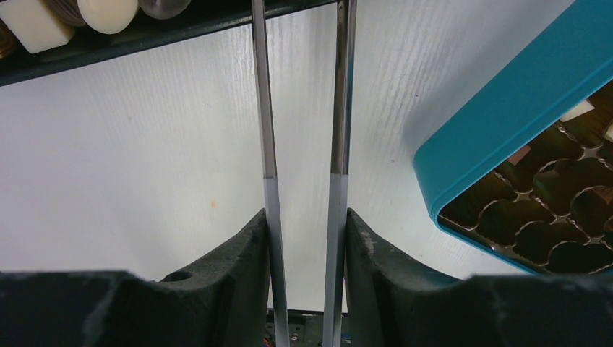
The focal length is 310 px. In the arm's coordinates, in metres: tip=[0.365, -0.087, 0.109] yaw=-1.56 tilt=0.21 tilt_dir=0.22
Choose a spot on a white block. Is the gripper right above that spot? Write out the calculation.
White block: at (43, 34)
Spot straight below the gripper: (313, 115)
Offset right in the image ≈ -0.153 m
Offset up in the image ≈ 0.061 m
Image right, in the arm's axes = (cos(yaw), sin(yaw)) = (cos(-1.56), sin(-1.56)) = (0.011, -1.000)
Image up, in the arm's axes = (-sin(yaw), cos(yaw)) = (1.000, 0.011)
Move = offset right · image right + offset up · image up = -0.153 · (0.011, -1.000) + 0.061 · (1.000, 0.011) = (0.059, 0.154) m
New position = tip + move = (0.365, -0.087) + (0.059, 0.154) = (0.424, 0.067) m
Length of the move = √(0.059² + 0.154²) = 0.165 m
Lined up (within 0.02 m)? 0.165 ≥ 0.02, so no
